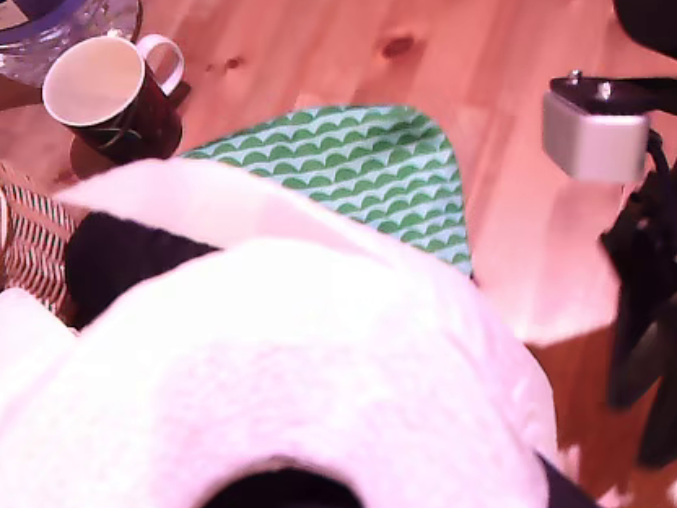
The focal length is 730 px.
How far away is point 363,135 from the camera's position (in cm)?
54.6

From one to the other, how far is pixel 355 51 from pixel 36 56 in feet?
0.869

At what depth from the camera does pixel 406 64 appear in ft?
2.051

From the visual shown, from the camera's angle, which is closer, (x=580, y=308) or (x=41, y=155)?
(x=580, y=308)

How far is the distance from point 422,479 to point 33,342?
43.1 cm

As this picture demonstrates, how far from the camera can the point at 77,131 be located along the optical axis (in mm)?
587

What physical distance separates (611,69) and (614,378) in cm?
33.1

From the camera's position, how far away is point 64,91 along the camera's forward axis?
60.1 cm

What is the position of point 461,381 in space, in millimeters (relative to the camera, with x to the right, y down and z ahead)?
(15, 16, 89)

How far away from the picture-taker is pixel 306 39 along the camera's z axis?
66.0 centimetres

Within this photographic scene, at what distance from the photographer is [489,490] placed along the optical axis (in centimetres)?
8.4

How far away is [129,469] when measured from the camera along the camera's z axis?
0.279 feet

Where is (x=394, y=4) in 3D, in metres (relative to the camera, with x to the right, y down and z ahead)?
(0.050, -0.219, 0.655)

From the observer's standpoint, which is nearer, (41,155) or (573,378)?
(573,378)

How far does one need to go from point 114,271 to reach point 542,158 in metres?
0.325

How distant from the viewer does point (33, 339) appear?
46.8 cm

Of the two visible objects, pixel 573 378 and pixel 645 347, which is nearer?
pixel 645 347

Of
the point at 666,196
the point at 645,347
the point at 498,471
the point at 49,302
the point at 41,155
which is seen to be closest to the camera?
the point at 498,471

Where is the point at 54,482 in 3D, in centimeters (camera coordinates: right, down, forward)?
(-3.1, 2.5, 8.5)

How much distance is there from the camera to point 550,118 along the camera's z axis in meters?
0.262

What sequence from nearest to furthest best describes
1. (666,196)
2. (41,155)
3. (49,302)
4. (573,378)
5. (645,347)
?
(666,196) < (645,347) < (573,378) < (49,302) < (41,155)

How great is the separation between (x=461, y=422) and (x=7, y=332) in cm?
43.6
